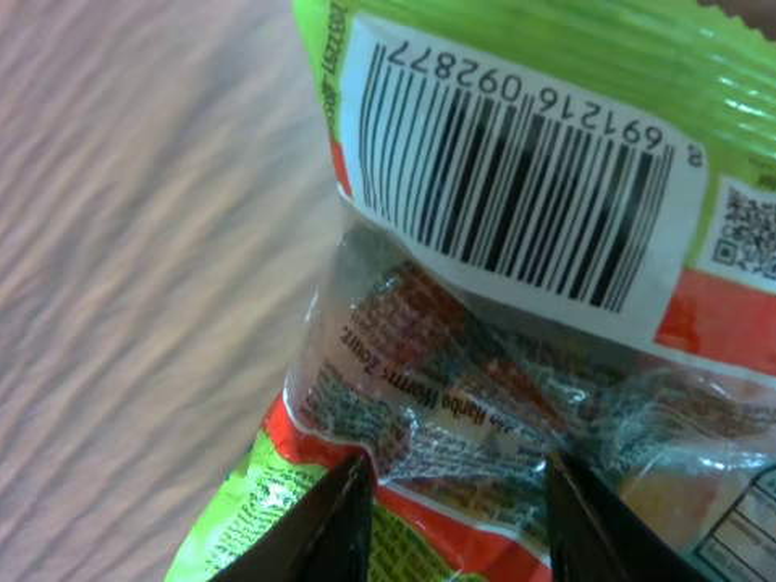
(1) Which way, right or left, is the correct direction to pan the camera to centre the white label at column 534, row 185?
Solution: right
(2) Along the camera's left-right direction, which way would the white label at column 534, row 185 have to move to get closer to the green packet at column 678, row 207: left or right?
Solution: right
